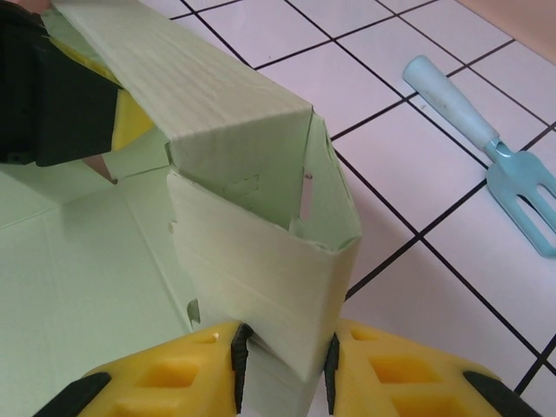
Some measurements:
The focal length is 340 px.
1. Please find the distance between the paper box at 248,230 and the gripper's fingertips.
3.9 centimeters
